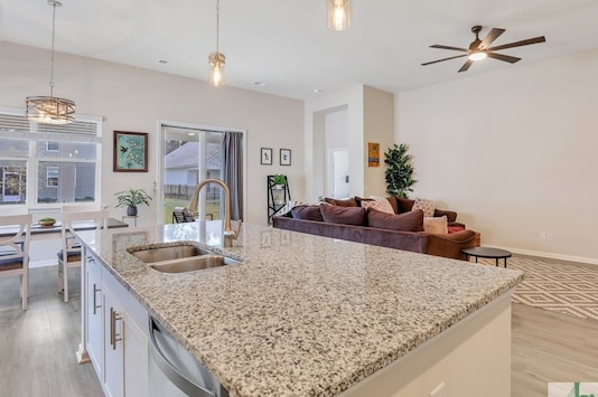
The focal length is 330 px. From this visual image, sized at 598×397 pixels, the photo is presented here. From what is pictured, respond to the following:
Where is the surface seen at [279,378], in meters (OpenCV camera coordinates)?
(-0.03, 0.30, 0.56)

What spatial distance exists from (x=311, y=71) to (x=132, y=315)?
5153mm

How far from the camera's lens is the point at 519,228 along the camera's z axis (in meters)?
5.38

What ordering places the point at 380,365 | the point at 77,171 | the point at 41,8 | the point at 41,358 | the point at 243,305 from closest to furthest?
the point at 380,365
the point at 243,305
the point at 41,358
the point at 41,8
the point at 77,171

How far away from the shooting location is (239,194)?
6.71 meters

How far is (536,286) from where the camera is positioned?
12.1 ft

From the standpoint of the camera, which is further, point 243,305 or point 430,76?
point 430,76

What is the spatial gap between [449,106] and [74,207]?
6510 millimetres

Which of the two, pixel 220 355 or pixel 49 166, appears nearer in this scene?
pixel 220 355

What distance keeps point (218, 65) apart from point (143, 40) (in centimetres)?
277

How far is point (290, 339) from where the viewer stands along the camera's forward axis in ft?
2.27

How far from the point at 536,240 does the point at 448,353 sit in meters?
5.47

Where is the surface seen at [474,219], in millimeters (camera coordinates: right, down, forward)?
(3163, 382, 5906)

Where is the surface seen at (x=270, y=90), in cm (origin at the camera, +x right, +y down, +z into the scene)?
(-58, -223, 673)

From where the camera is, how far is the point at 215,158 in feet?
21.8

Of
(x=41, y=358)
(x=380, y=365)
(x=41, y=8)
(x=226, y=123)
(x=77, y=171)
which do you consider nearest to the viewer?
(x=380, y=365)

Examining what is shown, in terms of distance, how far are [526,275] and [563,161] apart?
2.02 m

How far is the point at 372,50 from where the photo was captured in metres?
4.76

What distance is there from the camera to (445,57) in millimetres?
4948

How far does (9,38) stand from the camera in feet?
14.3

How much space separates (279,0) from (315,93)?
3.58 m

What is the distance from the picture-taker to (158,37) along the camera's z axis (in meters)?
4.33

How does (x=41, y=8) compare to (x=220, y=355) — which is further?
(x=41, y=8)
